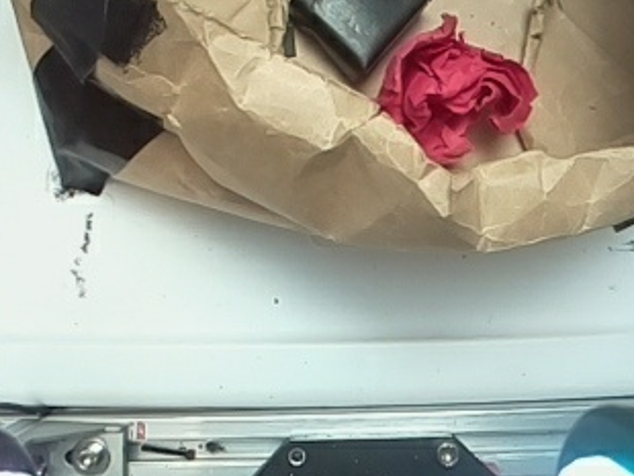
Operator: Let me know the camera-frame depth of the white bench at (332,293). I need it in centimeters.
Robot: around 29.4cm
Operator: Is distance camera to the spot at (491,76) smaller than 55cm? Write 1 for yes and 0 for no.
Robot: 1
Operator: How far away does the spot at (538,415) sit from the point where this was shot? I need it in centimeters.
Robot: around 29.3cm
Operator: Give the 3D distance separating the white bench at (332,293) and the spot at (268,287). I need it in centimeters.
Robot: around 2.8cm
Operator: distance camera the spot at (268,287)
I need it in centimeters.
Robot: around 29.4cm
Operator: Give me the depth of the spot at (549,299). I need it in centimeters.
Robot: around 29.6cm
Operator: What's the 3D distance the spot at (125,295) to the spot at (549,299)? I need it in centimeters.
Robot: around 18.4cm
